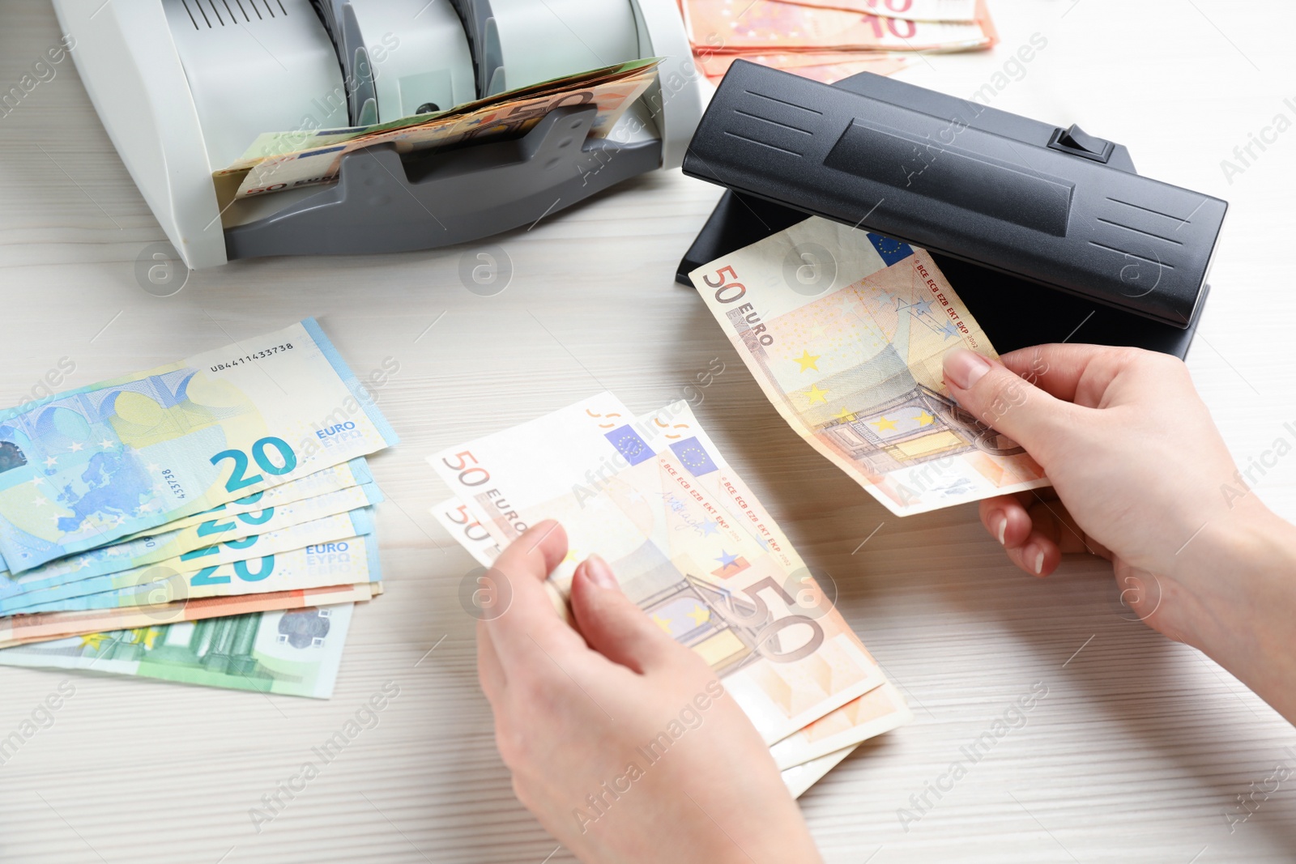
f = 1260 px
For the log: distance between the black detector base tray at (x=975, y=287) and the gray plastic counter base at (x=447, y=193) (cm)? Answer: 19.5 cm
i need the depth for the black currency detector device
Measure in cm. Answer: 42.9 cm
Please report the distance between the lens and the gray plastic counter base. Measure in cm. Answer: 46.4 cm
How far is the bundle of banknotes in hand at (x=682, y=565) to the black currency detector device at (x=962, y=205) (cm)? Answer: 15.6 cm
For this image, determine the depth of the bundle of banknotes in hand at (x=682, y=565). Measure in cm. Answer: 40.2 cm
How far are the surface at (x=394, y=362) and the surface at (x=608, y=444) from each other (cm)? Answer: 8.8 cm
